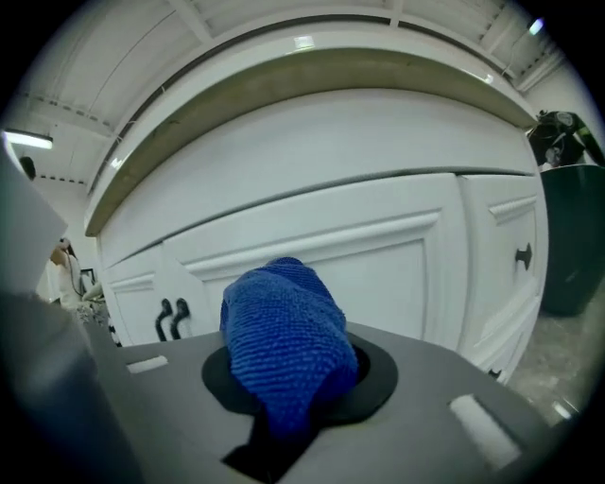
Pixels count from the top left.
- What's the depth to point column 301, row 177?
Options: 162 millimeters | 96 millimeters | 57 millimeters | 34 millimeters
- 96 millimeters
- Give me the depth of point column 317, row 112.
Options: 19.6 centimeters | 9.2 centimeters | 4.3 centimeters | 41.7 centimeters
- 9.2 centimeters
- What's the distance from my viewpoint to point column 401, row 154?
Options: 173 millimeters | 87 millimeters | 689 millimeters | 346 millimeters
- 87 millimeters
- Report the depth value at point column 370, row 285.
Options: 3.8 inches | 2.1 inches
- 3.8 inches
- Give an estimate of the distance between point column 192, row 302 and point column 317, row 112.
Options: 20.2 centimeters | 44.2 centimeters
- 20.2 centimeters
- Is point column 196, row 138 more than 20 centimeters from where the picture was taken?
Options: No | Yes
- No
